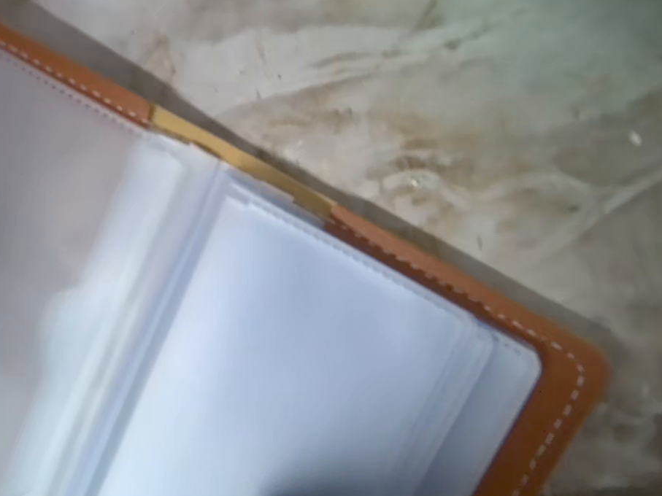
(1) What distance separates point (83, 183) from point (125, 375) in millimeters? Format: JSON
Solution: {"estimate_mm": 41}
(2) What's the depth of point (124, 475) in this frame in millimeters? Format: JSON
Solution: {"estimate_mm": 106}
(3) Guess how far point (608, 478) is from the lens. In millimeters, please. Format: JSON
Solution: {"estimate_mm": 93}
